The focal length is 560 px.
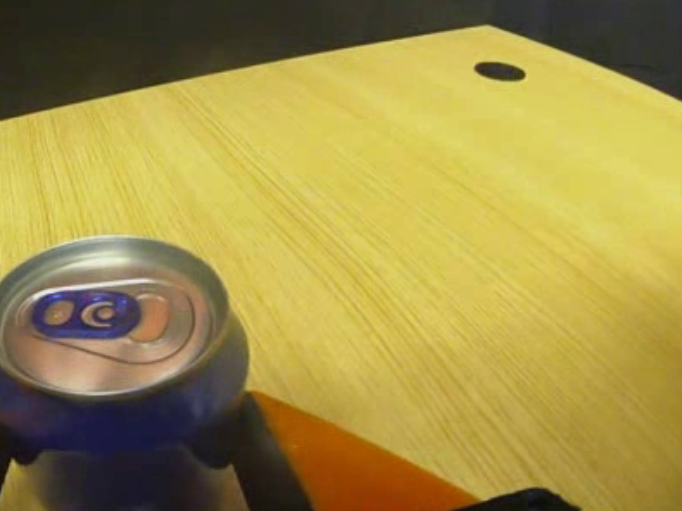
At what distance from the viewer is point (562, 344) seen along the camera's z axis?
26.7 cm

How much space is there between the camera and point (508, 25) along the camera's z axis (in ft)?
2.176

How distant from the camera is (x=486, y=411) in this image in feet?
0.767

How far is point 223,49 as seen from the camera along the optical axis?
486mm

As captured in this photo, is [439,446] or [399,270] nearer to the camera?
[439,446]

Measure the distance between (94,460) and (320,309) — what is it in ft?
0.573

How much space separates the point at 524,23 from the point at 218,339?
0.717 metres

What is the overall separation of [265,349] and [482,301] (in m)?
0.117

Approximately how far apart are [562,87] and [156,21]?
1.361 feet

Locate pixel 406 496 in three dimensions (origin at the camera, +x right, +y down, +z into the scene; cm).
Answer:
(1.9, 5.8, 11.0)

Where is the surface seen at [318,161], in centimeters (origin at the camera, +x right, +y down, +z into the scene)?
(-1.5, -7.4, 38.4)

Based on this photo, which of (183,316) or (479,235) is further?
(479,235)

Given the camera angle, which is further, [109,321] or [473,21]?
[473,21]

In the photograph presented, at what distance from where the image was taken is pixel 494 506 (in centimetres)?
9.5

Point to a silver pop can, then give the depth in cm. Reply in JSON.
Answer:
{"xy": [114, 337], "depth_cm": 11.2}

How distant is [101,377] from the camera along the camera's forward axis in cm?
10.4

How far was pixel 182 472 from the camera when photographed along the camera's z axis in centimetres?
12.5

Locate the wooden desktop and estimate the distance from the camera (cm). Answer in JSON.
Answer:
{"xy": [475, 264], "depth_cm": 30.9}

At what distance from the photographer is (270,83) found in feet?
1.599
